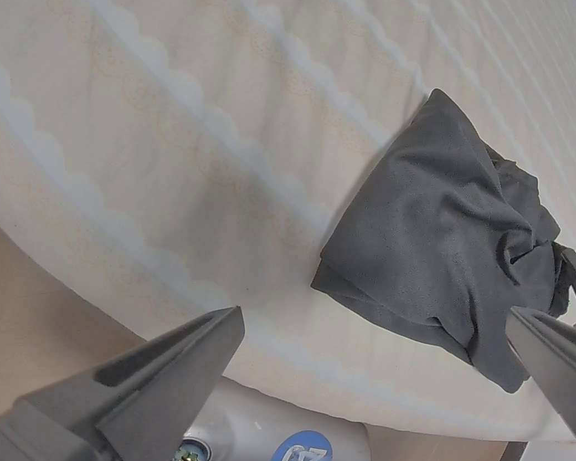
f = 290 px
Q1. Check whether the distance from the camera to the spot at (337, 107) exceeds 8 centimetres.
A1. yep

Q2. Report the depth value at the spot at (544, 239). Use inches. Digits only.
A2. 10

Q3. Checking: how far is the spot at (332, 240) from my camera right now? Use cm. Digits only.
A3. 17

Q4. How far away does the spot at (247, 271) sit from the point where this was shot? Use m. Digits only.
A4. 0.17

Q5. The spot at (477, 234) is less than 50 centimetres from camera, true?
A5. yep

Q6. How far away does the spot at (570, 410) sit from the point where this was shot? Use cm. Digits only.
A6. 5

